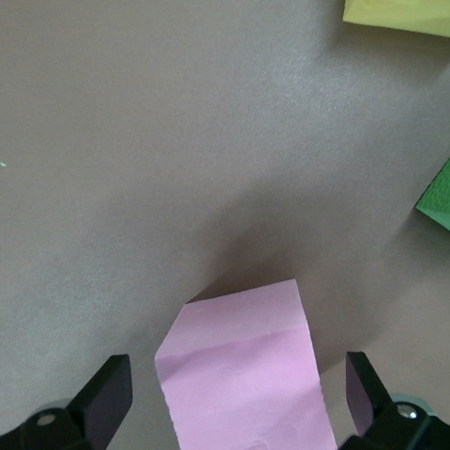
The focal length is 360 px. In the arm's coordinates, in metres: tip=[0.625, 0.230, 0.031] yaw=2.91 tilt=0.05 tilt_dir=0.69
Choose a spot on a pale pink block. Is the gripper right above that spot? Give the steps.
Pale pink block: pixel (238, 377)
Where the gripper would land: (239, 358)
Offset right in the picture ≈ 0.002 m
Offset up in the picture ≈ 0.007 m (measured parallel to the ground, though from here the point appears below the landing spot)
Picture right, in the arm's axes = (cos(yaw), sin(yaw)) = (cos(2.91), sin(2.91)) = (-0.973, 0.230)
Picture up, in the arm's axes = (-sin(yaw), cos(yaw)) = (-0.230, -0.973)
Move = offset right · picture right + offset up · picture up = 0.002 · (-0.973, 0.230) + 0.007 · (-0.230, -0.973) = (-0.004, -0.006) m
New position = tip + move = (0.625, 0.230) + (-0.004, -0.006) = (0.621, 0.224) m
Distance to move = √((-0.004)² + (-0.006)²) = 0.007 m
Lined up (within 0.02 m)? 0.007 < 0.02, so yes
